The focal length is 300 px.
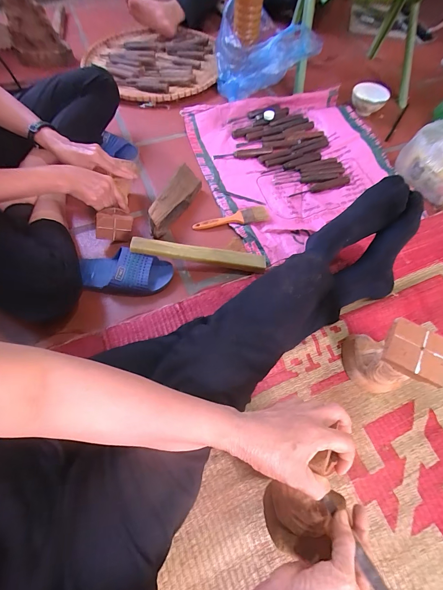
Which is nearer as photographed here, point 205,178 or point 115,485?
point 115,485

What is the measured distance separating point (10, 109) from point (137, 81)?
0.44 metres

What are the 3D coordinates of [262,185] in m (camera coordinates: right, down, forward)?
(0.106, -0.283, 0.771)

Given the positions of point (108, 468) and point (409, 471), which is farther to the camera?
point (409, 471)

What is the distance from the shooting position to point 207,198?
0.74 metres

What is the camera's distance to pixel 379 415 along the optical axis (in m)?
0.51

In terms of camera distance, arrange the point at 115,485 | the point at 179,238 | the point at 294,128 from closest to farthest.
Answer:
the point at 115,485
the point at 179,238
the point at 294,128

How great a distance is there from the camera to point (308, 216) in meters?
0.72

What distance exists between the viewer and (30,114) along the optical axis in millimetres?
627

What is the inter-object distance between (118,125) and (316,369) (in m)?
0.88

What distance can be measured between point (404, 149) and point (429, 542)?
0.81 m

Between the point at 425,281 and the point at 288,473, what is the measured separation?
532 millimetres

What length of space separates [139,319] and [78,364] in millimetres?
298

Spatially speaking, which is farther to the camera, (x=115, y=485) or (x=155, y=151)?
(x=155, y=151)

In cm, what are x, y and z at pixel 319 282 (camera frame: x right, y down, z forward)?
(16.4, -2.0, 49.8)

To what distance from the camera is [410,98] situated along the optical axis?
914 mm

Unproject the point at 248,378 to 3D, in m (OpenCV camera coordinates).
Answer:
(0.034, 0.104, 0.371)

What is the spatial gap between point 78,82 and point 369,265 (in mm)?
758

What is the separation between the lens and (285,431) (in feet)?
1.00

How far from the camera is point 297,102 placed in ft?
2.88

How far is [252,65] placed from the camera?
88.6 cm

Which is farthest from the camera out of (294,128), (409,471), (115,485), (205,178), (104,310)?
(294,128)

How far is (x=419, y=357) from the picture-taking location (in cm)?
39.4
